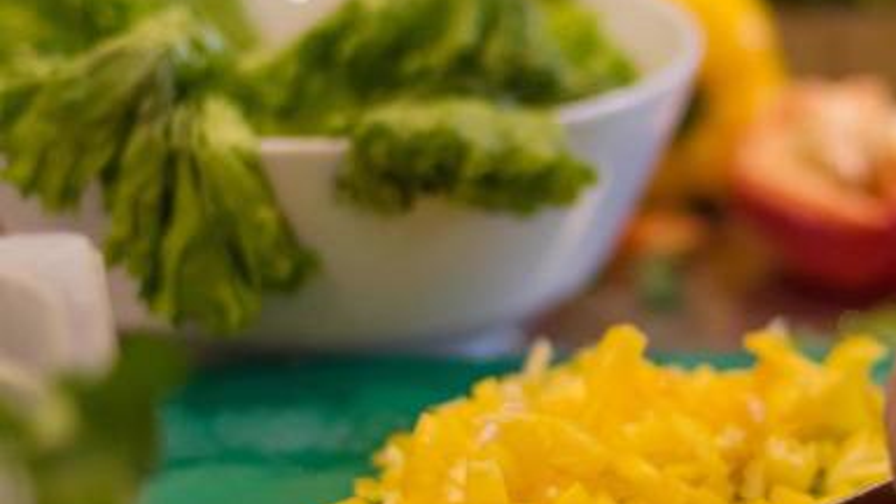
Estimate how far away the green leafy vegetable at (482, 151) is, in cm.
144.6
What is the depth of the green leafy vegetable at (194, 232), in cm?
145.1
